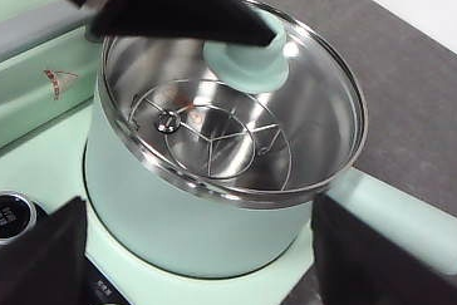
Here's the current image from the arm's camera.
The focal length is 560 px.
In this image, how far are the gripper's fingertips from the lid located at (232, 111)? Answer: 254 millimeters
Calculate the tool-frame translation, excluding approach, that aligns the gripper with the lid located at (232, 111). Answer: right: 23 millimeters, then down: 85 millimeters
